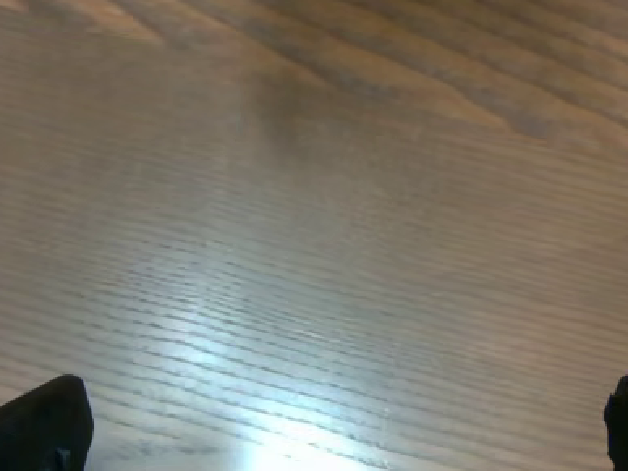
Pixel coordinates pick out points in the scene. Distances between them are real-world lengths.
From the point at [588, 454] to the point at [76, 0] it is 32.8cm.
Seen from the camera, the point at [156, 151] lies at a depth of 24.2cm.
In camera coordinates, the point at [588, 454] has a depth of 26.4cm.
